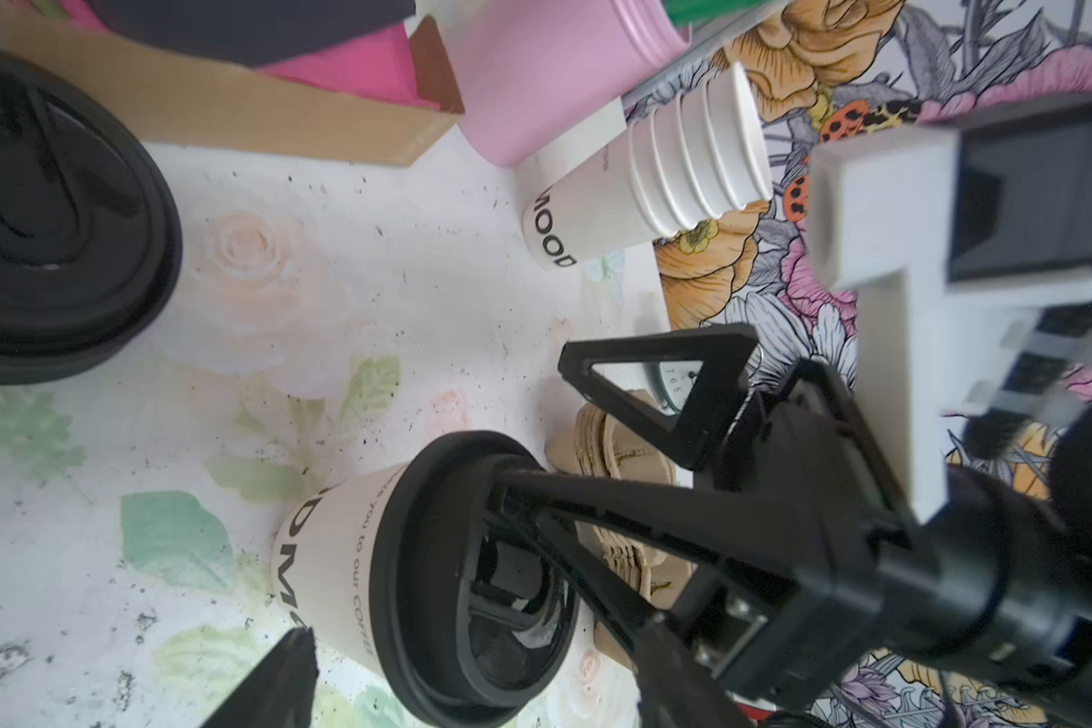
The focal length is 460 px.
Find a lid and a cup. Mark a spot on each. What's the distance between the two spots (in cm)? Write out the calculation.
Lid: pixel (475, 637), depth ≈ 13.1 cm
Cup: pixel (685, 168), depth ≈ 31.3 cm
Gap in the image plane ≈ 25.1 cm
Depth gap = 31.3 − 13.1 = 18.2 cm
Distance = √(gap in the image plane² + depth gap²) = √(25.1² + 18.2²) = 31.0 cm
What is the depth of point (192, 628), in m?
0.179
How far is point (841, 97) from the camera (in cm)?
57.7
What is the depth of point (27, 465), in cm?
15.4
